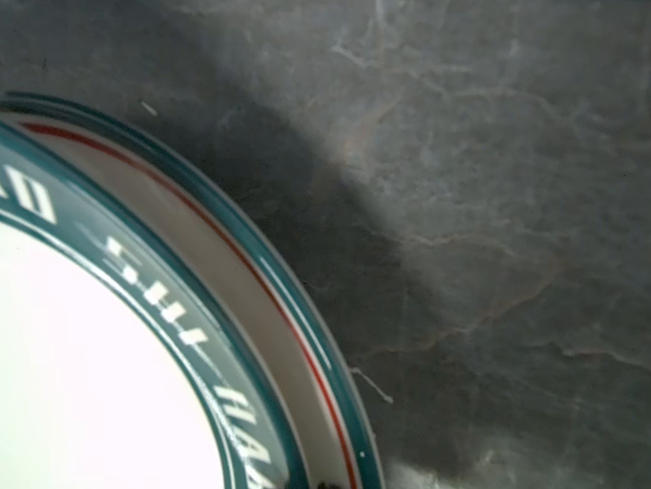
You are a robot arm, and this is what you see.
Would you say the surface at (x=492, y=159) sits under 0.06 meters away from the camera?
no

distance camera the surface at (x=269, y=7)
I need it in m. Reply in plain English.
The distance between the lens and the surface at (x=269, y=7) is 0.095 meters.

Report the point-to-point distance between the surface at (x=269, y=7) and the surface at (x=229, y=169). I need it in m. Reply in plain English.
The vector from the surface at (x=269, y=7) to the surface at (x=229, y=169) has a length of 0.036 meters.

